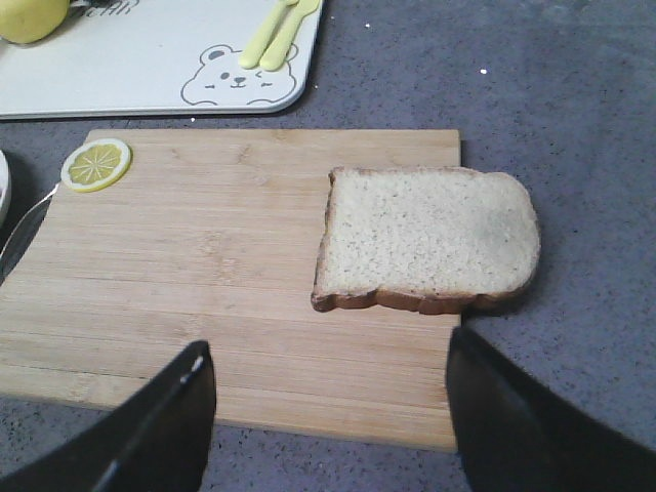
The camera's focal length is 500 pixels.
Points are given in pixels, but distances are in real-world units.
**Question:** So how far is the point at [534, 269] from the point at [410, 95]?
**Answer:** 21.7 centimeters

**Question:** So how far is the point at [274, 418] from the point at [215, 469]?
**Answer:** 4.6 centimeters

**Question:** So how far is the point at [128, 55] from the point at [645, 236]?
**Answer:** 51.4 centimeters

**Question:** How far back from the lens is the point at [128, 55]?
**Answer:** 55.0 centimeters

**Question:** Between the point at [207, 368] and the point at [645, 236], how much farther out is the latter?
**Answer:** 23.8 centimeters

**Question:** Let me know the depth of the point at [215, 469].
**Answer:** 29.5 centimeters

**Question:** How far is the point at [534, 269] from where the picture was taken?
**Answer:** 30.5 centimeters

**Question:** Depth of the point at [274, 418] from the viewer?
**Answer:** 29.1 centimeters

